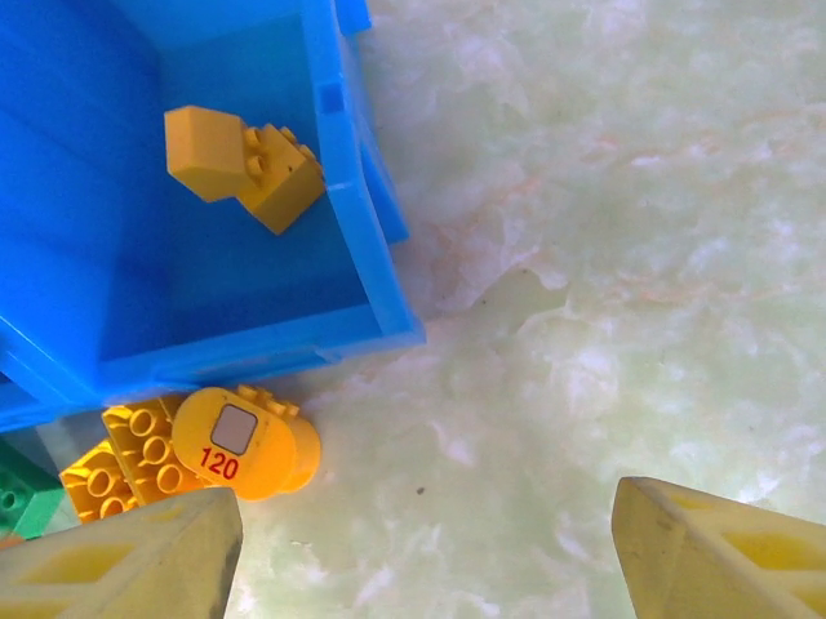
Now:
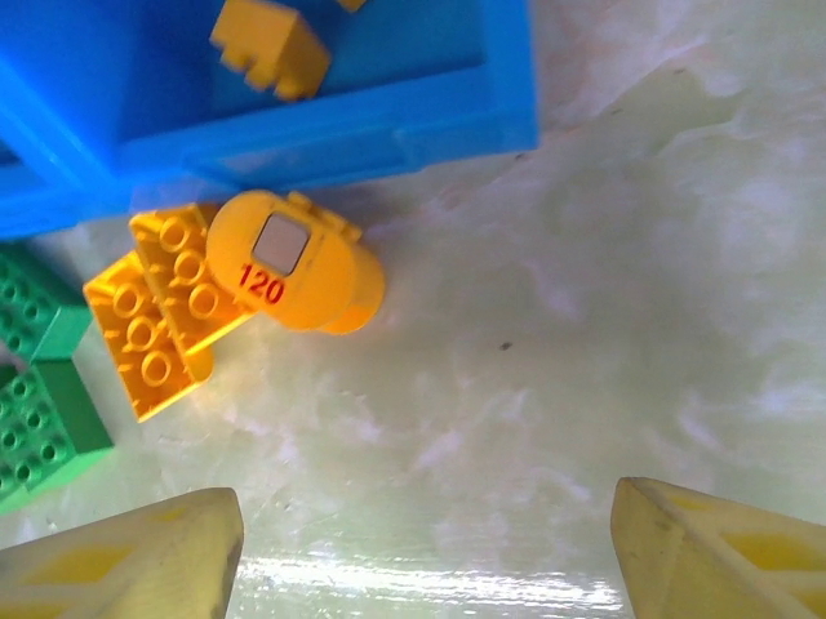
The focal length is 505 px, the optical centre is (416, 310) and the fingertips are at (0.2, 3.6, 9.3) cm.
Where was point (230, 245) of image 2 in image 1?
[191, 433]
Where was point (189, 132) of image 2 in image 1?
[155, 353]
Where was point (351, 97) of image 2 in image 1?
[280, 325]
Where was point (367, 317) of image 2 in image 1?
[309, 477]
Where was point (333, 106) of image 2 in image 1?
[267, 331]
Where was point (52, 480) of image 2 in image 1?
out of view
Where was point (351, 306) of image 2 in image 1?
[294, 472]
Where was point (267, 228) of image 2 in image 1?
[222, 418]
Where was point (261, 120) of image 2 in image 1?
[212, 343]
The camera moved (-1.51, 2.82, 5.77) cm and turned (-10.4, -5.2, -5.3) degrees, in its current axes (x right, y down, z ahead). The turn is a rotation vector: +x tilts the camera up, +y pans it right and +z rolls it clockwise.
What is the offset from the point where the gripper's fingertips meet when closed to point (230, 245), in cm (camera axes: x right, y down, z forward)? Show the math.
Same point in image 1: (191, 433)
Lens distortion: small
Corrected for the turn = (191, 433) rotated by (10.4, 5.2, 5.3) degrees = (243, 319)
Disparity in y = 319 - 245 = 74 px
Pixels from centre = 319 - 310 = 9 px
Depth = (focal length * move down - pixels from centre * move ahead) / disparity = (505 * 2.82 - 9 * 5.77) / 74 = (1424.1 - 51.93) / 74 = 1372.17 / 74 = 18.5 cm
Right of the camera = (x - centre x) * depth / focal length = (230 - 416) * 18.5 / 505 = -6.8 cm
Down from the camera = (y - centre y) * depth / focal length = (245 - 310) * 18.5 / 505 = -2.4 cm
Offset = (right, down, depth) - fingertips = (-6.8, -2.4, 18.5) - (0.2, 3.6, 9.3) = (-7.0, -6.0, 9.2) cm
Between the fingers? no
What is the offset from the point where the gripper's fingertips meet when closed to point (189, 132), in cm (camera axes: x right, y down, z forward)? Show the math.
Same point in image 1: (155, 353)
Lens distortion: small
Corrected for the turn = (155, 353) rotated by (10.4, 5.2, 5.3) degrees = (211, 240)
Disparity in y = 240 - 132 = 108 px
Pixels from centre = 240 - 310 = -70 px
Depth = (focal length * move down - pixels from centre * move ahead) / disparity = (505 * 2.82 - (-70) * 5.77) / 108 = (1424.1 - (-403.9)) / 108 = 1828 / 108 = 16.9 cm
Right of the camera = (x - centre x) * depth / focal length = (189 - 416) * 16.9 / 505 = -7.6 cm
Down from the camera = (y - centre y) * depth / focal length = (132 - 310) * 16.9 / 505 = -6.0 cm
Offset = (right, down, depth) - fingertips = (-7.6, -6.0, 16.9) - (0.2, 3.6, 9.3) = (-7.8, -9.6, 7.6) cm
Between the fingers? no
